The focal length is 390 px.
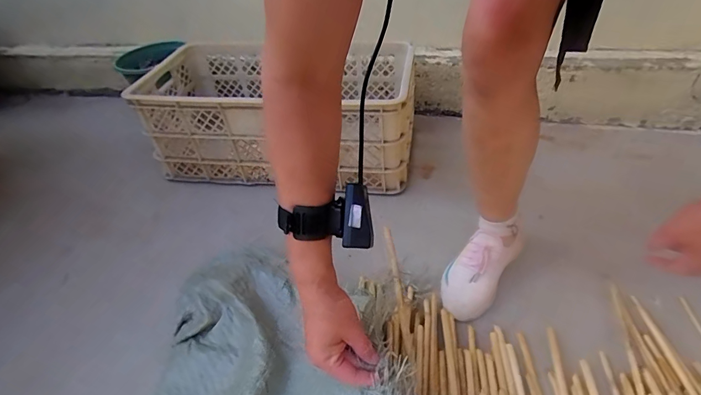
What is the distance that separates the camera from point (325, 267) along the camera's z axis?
1.360ft

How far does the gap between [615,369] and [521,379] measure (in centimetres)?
15.2

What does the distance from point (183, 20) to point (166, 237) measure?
642 millimetres

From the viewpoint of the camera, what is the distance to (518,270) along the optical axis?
2.544 feet

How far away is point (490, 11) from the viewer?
425 mm

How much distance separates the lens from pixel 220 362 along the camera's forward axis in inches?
23.64

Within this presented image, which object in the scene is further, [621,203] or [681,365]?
[621,203]

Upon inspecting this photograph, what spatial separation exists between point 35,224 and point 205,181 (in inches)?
18.60

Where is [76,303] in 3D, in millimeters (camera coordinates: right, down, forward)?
(-558, 216, 788)

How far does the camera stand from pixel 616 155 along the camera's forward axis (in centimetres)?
101.1

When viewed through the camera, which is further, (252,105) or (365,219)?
(252,105)

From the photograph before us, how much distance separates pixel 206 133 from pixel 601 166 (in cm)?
100.4

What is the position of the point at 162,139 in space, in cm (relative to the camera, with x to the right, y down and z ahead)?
(-47.2, -14.6, 97.2)

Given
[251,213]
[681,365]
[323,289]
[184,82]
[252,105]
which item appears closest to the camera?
[323,289]

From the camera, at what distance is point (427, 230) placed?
91.5 centimetres

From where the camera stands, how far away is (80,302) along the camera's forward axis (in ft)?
2.589

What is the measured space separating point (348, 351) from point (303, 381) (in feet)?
0.538

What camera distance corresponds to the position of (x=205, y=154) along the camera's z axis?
98.8 cm

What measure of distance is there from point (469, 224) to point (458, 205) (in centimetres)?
5.2

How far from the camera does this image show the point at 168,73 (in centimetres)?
105.5

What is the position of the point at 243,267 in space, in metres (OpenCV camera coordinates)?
(-0.190, 0.124, 0.689)

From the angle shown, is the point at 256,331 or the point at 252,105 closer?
the point at 256,331

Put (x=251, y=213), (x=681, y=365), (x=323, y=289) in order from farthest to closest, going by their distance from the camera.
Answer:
(x=251, y=213) → (x=681, y=365) → (x=323, y=289)
